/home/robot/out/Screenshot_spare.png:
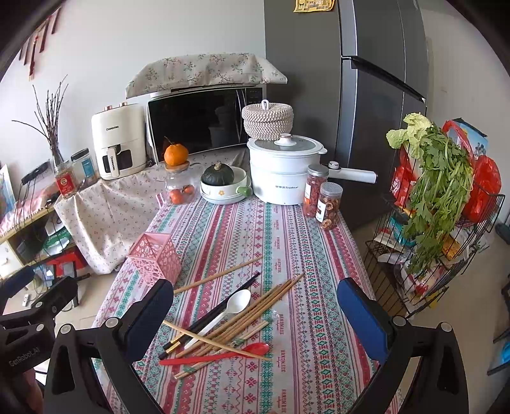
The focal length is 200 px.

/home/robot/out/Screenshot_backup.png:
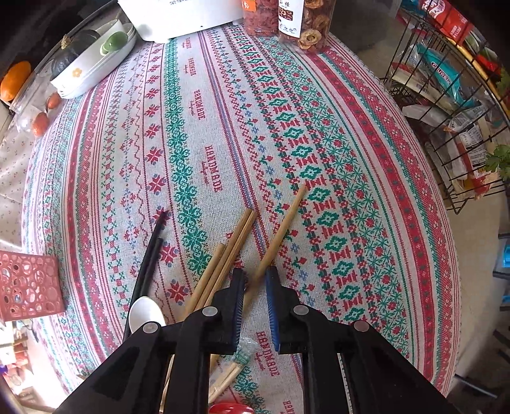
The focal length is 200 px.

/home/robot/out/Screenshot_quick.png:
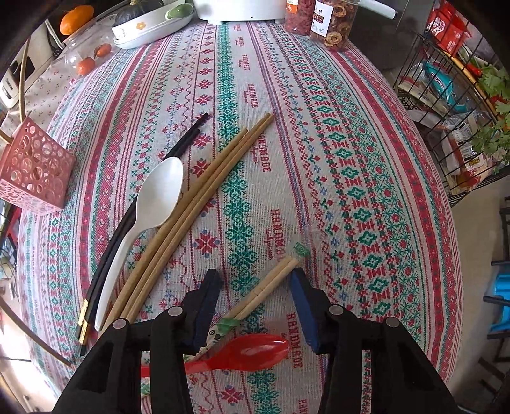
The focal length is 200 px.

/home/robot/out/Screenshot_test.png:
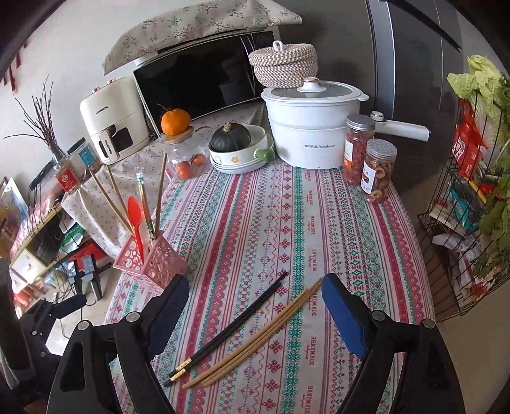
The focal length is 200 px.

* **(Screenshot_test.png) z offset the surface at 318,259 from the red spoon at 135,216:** 7.4 cm
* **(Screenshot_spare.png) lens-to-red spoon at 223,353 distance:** 26.4 cm
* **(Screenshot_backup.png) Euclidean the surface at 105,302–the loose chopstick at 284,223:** 17.0 cm
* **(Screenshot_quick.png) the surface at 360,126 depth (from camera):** 15.3 cm
